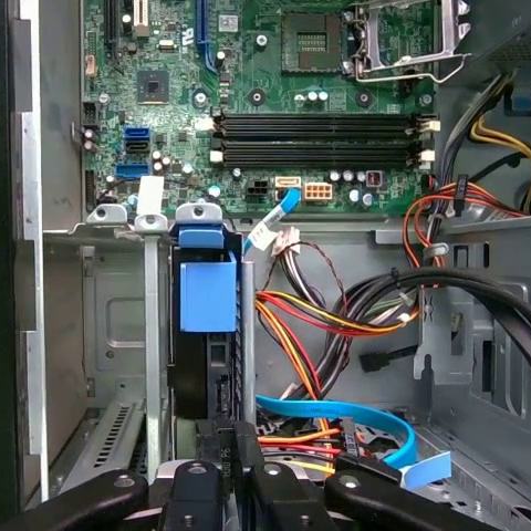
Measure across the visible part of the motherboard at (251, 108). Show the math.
True size ≈ 24.3 cm
Edge pixels: (82, 108), (433, 108)
Apparent size = 433 − 82 = 351 px
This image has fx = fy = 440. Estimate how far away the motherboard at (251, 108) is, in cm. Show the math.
Distance = focal length × true size ÷ apparent size = 440 × 24.3 ÷ 351 = 30.5 cm
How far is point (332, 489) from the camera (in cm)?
10.0
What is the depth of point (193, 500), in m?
0.095
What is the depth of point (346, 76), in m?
0.302
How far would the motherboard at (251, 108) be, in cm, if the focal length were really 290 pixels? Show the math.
Distance = focal length × true size ÷ apparent size = 290 × 24.3 ÷ 351 = 20.1 cm
